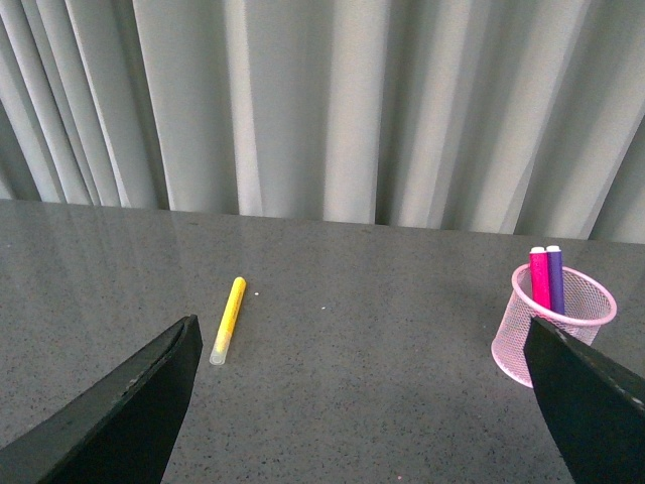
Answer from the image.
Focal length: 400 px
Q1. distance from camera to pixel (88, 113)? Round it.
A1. About 24 inches.

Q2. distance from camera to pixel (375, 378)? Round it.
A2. About 16 inches.

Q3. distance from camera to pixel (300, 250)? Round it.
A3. About 24 inches.

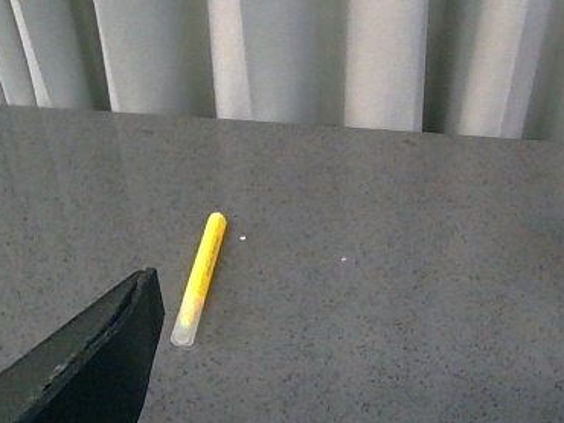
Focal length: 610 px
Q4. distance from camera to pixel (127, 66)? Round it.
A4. About 26 inches.

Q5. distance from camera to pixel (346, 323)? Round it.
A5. About 17 inches.

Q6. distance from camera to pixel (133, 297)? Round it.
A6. About 4 inches.

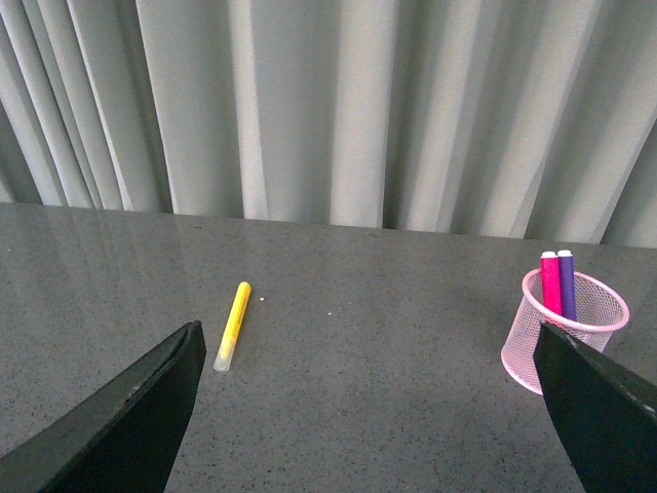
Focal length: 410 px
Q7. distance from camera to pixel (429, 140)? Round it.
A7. About 23 inches.

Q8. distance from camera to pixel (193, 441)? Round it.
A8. About 13 inches.

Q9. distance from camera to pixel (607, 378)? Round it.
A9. About 3 inches.

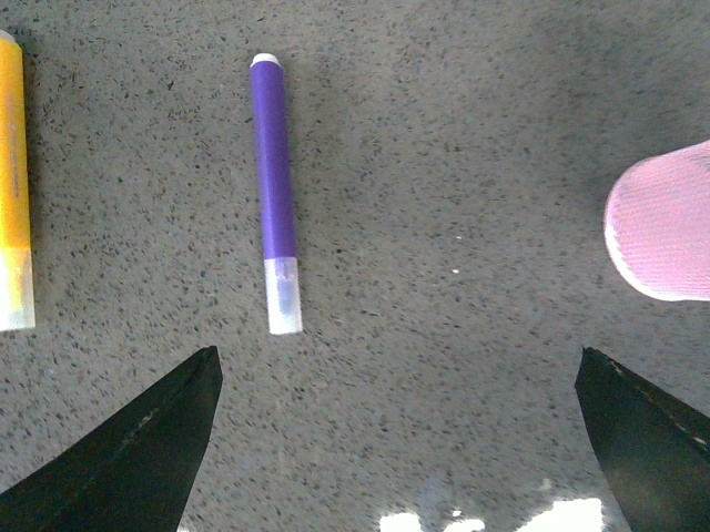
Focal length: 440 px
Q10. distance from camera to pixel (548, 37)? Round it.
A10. About 9 inches.

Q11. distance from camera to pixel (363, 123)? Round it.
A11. About 9 inches.

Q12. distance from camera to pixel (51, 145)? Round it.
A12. About 8 inches.

